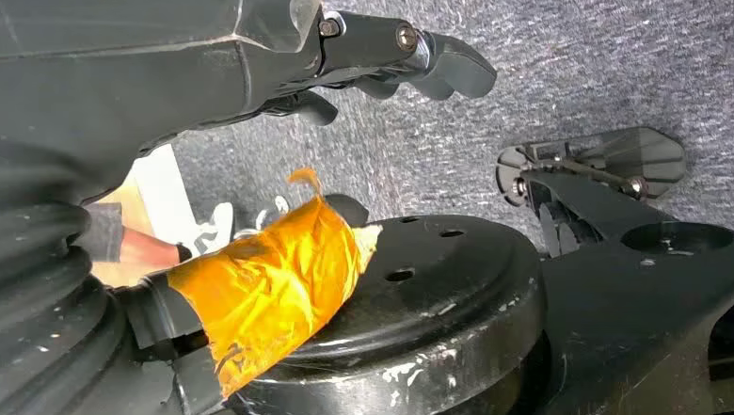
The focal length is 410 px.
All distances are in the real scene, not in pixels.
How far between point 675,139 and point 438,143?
1.170ft

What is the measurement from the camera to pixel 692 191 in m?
0.535

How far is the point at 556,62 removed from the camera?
0.581 metres

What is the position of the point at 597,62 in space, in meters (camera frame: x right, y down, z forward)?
(0.321, -0.203, 0.550)

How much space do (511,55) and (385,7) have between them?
0.800 feet

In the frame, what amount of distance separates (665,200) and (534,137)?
0.203m

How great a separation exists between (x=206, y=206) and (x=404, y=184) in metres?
0.762

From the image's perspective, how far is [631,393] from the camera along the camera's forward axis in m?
0.130

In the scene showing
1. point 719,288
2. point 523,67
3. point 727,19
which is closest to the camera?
point 719,288

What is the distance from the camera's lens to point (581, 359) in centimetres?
13.7

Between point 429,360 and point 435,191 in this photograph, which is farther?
point 435,191

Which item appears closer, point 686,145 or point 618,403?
point 618,403

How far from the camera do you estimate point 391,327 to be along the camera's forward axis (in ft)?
0.348

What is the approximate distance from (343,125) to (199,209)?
2.336 ft

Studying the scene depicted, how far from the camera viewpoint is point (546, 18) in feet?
1.870

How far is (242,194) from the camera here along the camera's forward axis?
116.5 centimetres

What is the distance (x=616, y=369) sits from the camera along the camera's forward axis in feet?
0.431

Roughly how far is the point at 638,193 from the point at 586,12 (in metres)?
0.317

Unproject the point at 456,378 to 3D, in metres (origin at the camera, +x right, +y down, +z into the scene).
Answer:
(0.023, 0.044, 0.103)

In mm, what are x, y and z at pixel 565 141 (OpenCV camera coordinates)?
(299, -99, 598)

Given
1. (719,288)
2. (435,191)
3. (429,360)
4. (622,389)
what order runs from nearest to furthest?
(429,360), (622,389), (719,288), (435,191)

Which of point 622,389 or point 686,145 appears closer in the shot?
point 622,389

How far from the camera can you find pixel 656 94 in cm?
52.2
